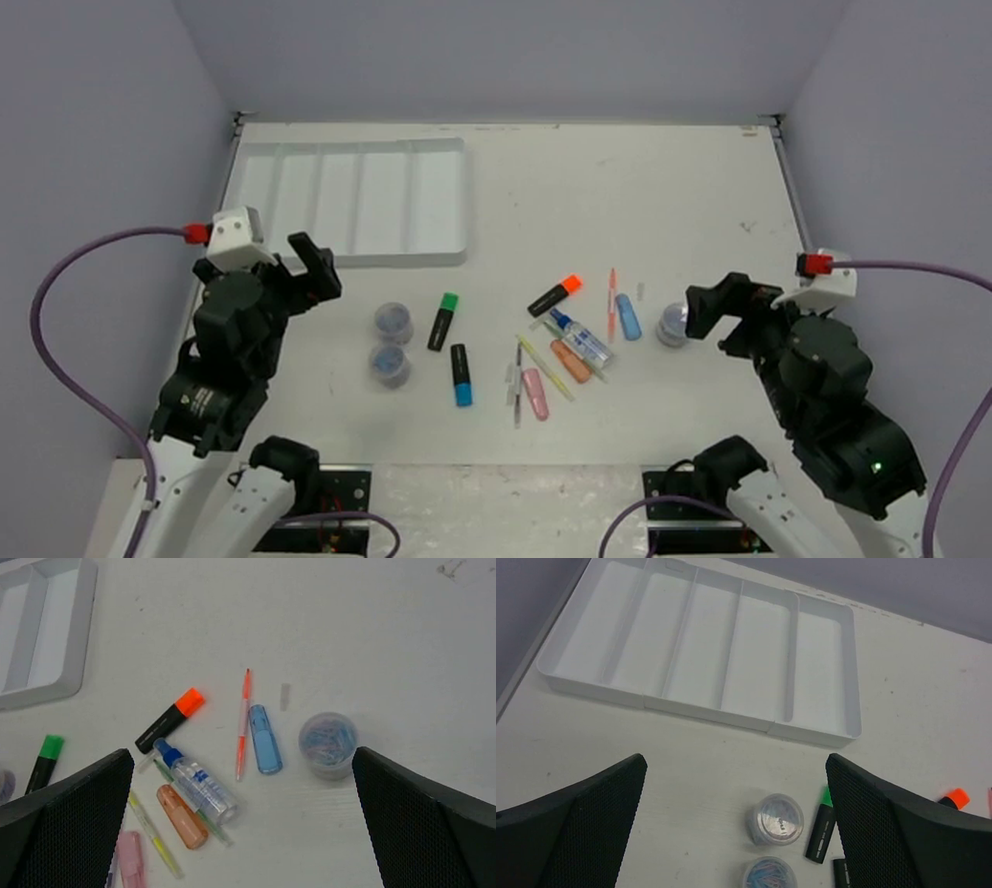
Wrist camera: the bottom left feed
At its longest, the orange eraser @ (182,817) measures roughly 86 millimeters.
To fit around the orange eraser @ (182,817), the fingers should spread 26 millimeters.
